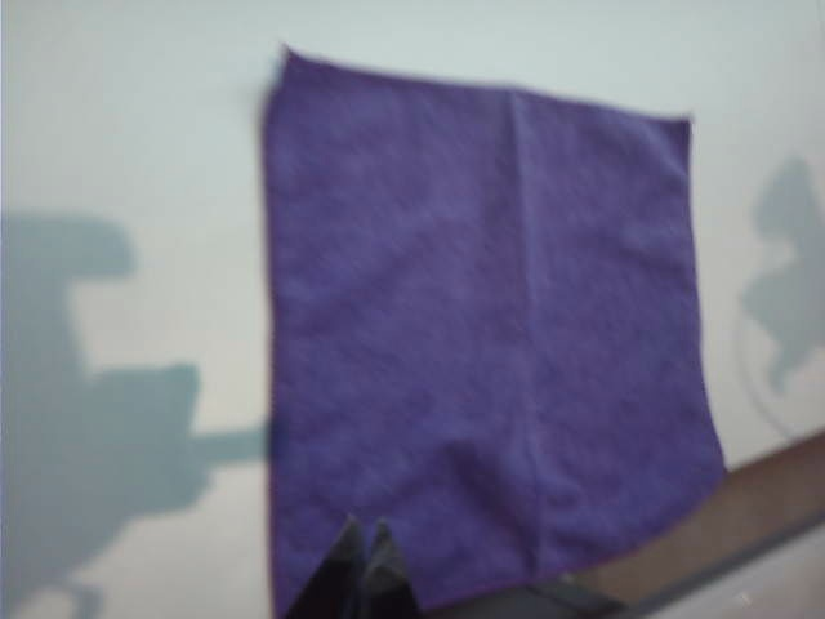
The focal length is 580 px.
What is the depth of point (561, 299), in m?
0.36
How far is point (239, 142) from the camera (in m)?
0.29
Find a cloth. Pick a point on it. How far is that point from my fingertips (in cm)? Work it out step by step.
Where the fingertips would meet: at (366, 545), depth ≈ 9.5 cm
Cloth: at (490, 324), depth ≈ 34.1 cm
Ahead = object depth − fingertip depth = 34.1 − 9.5 = 24.6 cm
Right of the fingertips ≈ 4.8 cm
Down from the fingertips ≈ -3.0 cm
Straight-line distance = √(ahead² + right² + down²) = √(24.6² + 4.8² + (-3.0)²) = 25.2 cm
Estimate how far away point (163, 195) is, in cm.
27.6
